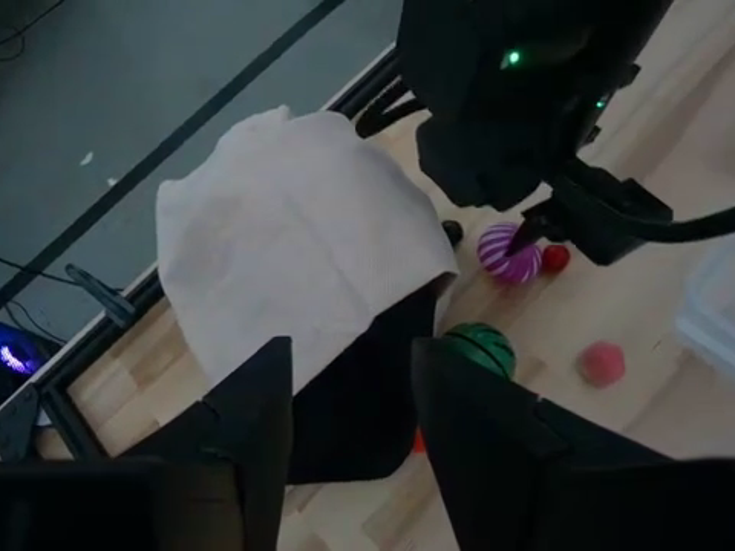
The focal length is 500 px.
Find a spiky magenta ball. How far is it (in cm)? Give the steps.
Position in the image: (515, 268)
Endpoints: (485, 231), (532, 279)
Span in pixels = sqrt((532 - 485)^2 + (279 - 231)^2) = 67 px
Actual span ≈ 5.7 cm
Depth = focal length * actual span / span in pixels = 500 * 5.7 / 67 = 42.5 cm
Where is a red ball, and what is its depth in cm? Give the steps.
Position in the image: (604, 360)
Endpoints: (603, 342), (603, 387)
Span in pixels = 387 - 342 = 45 px
Actual span ≈ 3.6 cm
Depth = focal length * actual span / span in pixels = 500 * 3.6 / 45 = 40.0 cm
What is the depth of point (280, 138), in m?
0.322
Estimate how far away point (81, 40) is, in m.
2.015
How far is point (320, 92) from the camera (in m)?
1.644
